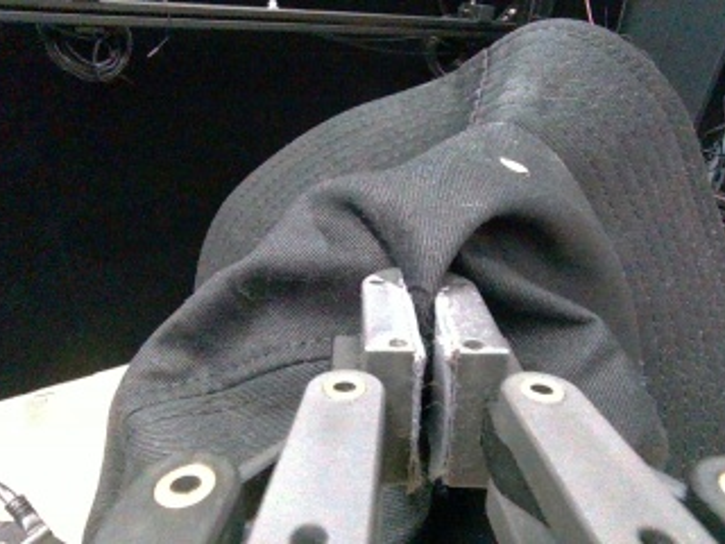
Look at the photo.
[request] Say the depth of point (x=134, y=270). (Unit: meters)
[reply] I'd estimate 1.162 meters.
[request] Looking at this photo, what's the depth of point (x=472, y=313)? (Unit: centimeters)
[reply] The depth is 9.2 centimeters.
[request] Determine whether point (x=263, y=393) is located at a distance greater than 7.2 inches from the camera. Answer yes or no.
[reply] no
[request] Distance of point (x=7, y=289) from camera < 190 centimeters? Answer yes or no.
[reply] yes
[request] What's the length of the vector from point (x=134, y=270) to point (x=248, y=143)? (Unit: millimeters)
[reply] Roughly 402 millimeters.
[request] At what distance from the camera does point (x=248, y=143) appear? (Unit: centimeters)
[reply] 115.6 centimeters or so.
